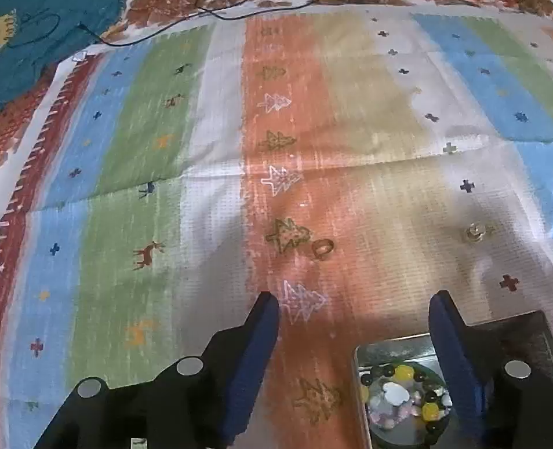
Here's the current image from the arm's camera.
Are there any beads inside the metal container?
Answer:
Yes, several beads
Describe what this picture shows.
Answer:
A black two-fingered gripper is held over a colorful striped cloth with small printed motifs, where two small shiny items lie near a metal container holding white, yellow and dark beads.
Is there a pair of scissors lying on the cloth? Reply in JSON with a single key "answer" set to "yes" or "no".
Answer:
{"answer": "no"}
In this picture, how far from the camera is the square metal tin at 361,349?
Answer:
0.204 m
